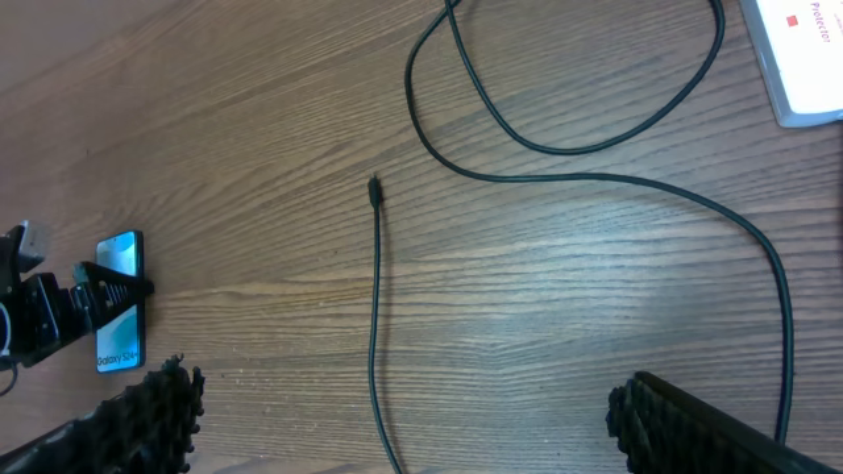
The distance from the fingertips to the socket at (801, 53) is 310 millimetres.
